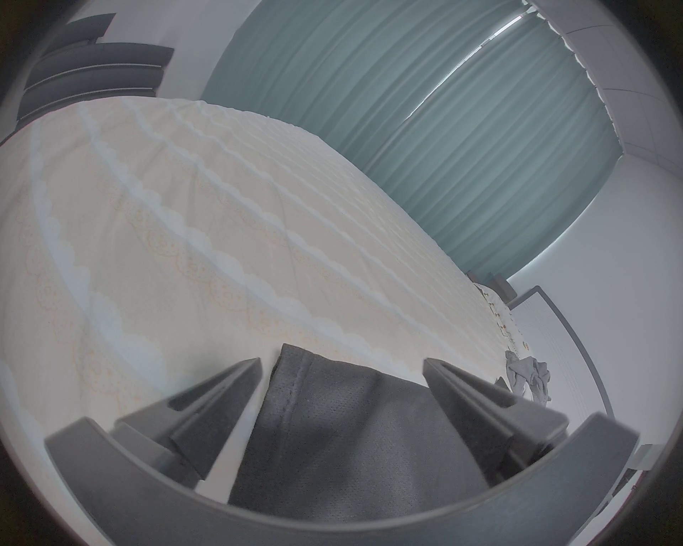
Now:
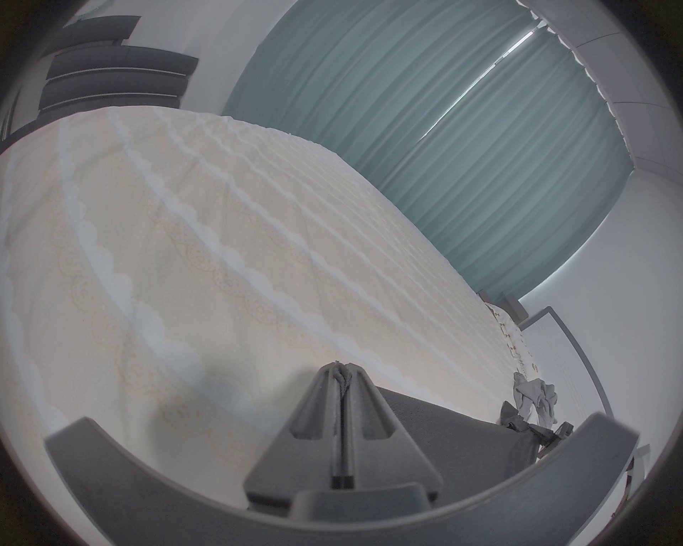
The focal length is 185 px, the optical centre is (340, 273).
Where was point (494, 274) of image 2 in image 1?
[482, 254]
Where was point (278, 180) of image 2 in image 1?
[253, 160]
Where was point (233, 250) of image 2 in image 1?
[199, 232]
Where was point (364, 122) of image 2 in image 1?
[346, 104]
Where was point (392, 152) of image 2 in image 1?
[376, 134]
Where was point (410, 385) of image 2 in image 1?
[402, 369]
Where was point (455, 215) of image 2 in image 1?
[442, 196]
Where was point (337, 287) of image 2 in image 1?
[317, 268]
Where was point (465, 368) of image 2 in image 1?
[457, 348]
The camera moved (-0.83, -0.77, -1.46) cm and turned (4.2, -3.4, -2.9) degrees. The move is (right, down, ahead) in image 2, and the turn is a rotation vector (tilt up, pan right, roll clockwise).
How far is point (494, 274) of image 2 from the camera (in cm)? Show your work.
Match in image 1: (482, 254)
Lens distortion: too large to triangulate
Depth by eye: about 136.8 cm
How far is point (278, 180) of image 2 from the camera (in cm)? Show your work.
Match in image 1: (253, 160)
Lens distortion: too large to triangulate
Depth by eye: about 26.4 cm
